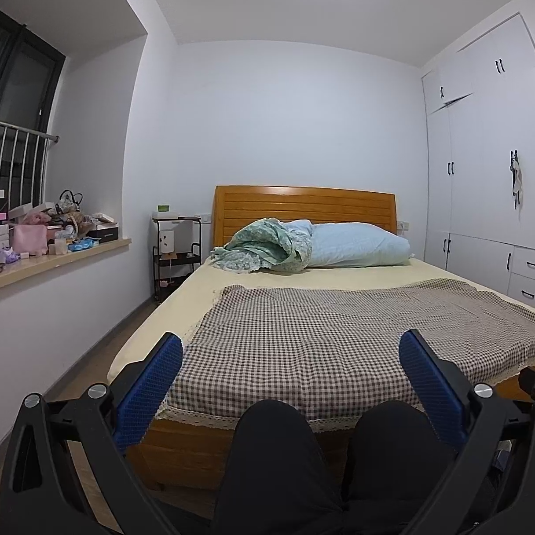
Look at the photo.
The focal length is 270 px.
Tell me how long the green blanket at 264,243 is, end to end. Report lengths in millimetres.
530 millimetres

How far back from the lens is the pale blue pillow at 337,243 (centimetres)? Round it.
184 centimetres

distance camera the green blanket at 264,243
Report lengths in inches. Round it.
63 inches

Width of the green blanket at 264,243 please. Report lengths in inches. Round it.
12 inches

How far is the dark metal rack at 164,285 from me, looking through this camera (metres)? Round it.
2.10 metres

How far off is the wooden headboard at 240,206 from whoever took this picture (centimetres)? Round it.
228 centimetres

